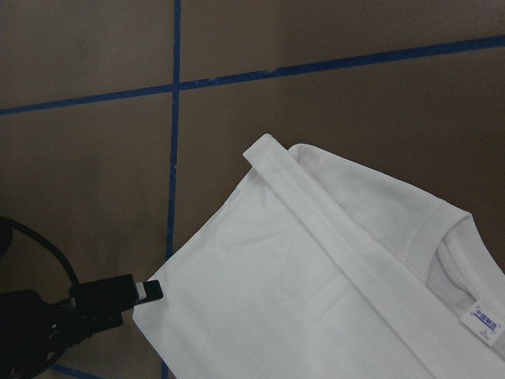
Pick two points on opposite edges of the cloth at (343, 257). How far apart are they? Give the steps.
Actual span ≈ 33.1 cm
Edge pixels: (173, 257), (490, 257)
Span in pixels = 490 - 173 = 317 px
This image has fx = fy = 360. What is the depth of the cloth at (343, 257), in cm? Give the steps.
Depth = focal length * actual span / span in pixels = 360 * 33.1 / 317 = 37.6 cm
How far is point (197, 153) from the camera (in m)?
0.447
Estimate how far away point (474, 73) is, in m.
0.328
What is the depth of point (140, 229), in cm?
48.0
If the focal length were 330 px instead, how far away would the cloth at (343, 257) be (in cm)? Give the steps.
Depth = focal length * actual span / span in pixels = 330 * 33.1 / 317 = 34.5 cm
